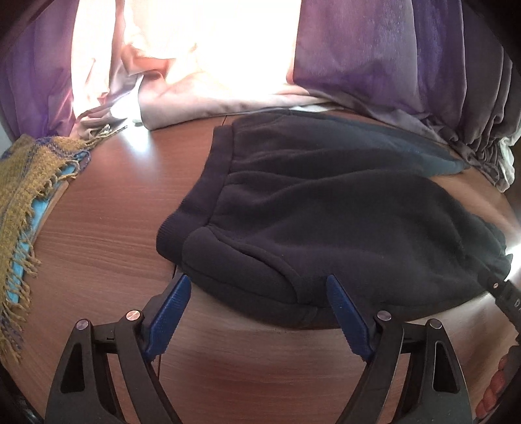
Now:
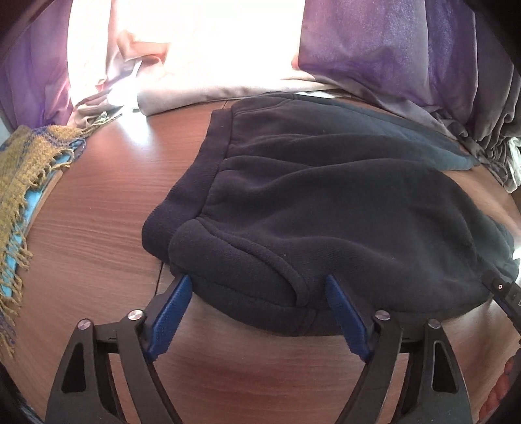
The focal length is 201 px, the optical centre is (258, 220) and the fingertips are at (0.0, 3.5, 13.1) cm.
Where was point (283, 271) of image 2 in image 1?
[285, 273]
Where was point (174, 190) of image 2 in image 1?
[185, 202]
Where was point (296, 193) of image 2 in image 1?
[293, 205]
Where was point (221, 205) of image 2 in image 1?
[227, 216]
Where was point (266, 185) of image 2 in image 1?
[267, 198]
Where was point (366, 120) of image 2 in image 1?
[358, 132]
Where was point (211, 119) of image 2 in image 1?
[214, 136]
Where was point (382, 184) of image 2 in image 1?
[370, 194]
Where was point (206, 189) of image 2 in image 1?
[214, 201]
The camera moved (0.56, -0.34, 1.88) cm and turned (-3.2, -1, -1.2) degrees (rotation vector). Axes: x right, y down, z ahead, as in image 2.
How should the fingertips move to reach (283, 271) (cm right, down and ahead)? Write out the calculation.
Same point in image 1: (285, 273)
Lens distortion: small
Without the rotation = (285, 273) rotated by (3.2, 1, 1.2) degrees = (287, 262)
Parallax in y = 262 - 271 = -9 px, too small to triangulate
Depth by eye ≈ 10.1 cm
Right of the camera = (x - centre x) · depth / focal length = (283 - 258) · 10.1 / 201 = 1.3 cm
Down from the camera = (y - centre y) · depth / focal length = (271 - 220) · 10.1 / 201 = 2.6 cm
From the fingertips = (right, down, depth) - fingertips = (1.3, 2.6, 10.1) - (0.0, 3.5, 13.1) = (1.3, -0.9, -3.0) cm
If I closed now, would that point be between the fingertips? maybe
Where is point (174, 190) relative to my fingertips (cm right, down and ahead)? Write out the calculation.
Same point in image 1: (185, 202)
Lens distortion: too large to triangulate
Depth by eye ≈ 13.9 cm
Right of the camera ≈ -6.3 cm
Down from the camera ≈ -2.2 cm
From the fingertips = (right, down, depth) - fingertips = (-6.3, -2.2, 13.9) - (0.0, 3.5, 13.1) = (-6.3, -5.7, 0.8) cm
If I closed now, would that point be between the fingertips? no
